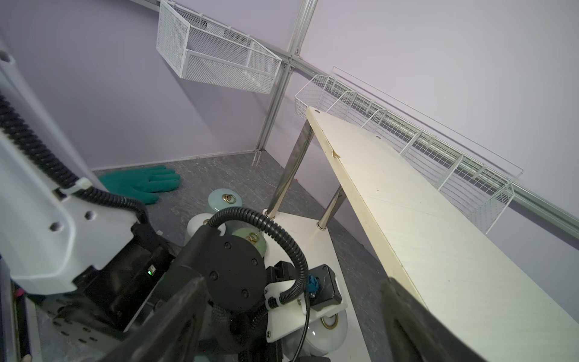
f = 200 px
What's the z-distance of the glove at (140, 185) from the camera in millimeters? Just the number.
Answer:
511
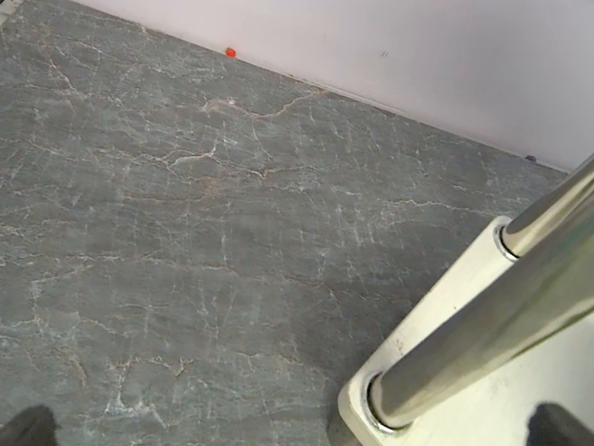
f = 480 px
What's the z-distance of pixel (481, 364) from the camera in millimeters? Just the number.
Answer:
195
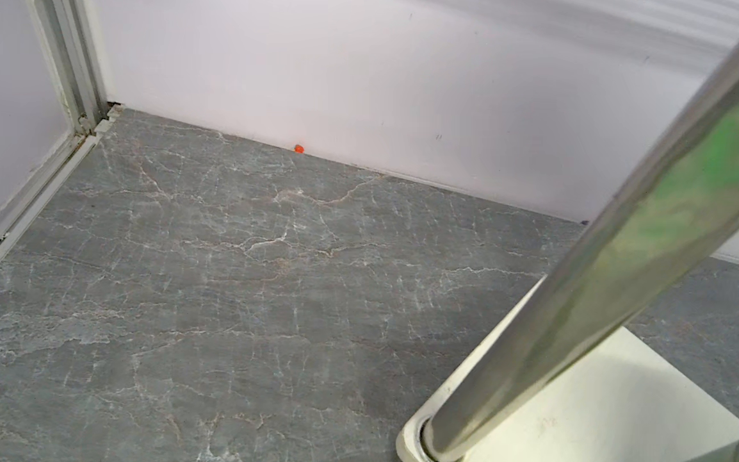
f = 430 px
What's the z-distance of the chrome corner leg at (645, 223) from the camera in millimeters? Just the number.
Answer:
125
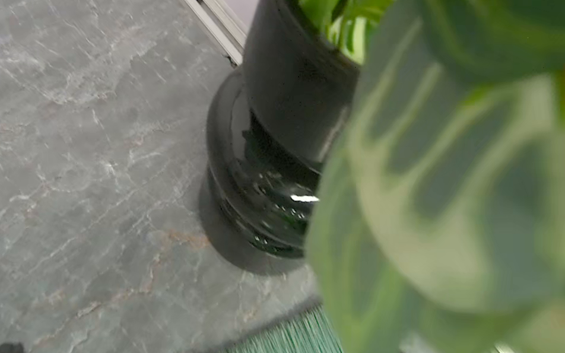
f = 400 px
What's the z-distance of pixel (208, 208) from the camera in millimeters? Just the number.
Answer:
257
